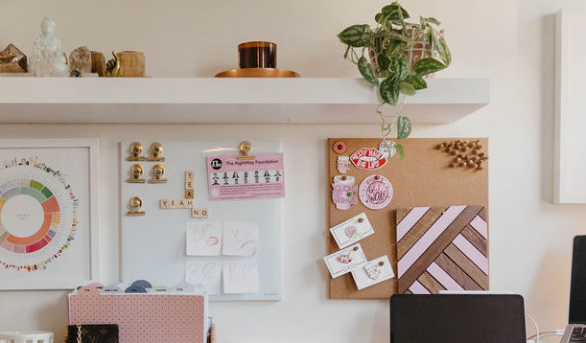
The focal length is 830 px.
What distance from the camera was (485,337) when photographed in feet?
6.04

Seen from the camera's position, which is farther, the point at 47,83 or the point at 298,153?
the point at 298,153

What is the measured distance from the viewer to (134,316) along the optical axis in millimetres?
1825

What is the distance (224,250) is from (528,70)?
0.86 metres

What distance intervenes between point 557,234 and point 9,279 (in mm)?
1315

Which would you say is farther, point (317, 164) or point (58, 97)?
point (317, 164)

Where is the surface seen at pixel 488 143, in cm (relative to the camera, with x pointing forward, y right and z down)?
(201, 48, -7)

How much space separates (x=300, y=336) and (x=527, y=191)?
65cm

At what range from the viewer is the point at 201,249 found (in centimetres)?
197

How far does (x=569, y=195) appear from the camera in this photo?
199 cm

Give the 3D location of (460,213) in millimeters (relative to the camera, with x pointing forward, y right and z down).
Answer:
(1987, 402, 99)

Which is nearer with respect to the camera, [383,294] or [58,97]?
[58,97]

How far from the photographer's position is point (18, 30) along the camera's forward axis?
1.98 metres

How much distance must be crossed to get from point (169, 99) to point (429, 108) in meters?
0.56

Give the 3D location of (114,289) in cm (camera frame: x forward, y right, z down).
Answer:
(185, -40, 26)

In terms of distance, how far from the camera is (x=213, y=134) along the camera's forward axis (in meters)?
1.99

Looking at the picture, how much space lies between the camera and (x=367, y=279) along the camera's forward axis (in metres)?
1.98

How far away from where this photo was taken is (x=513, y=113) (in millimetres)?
2019

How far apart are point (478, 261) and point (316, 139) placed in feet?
1.59

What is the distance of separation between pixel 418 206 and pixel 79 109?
32.3 inches

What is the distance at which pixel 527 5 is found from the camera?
2.02 meters
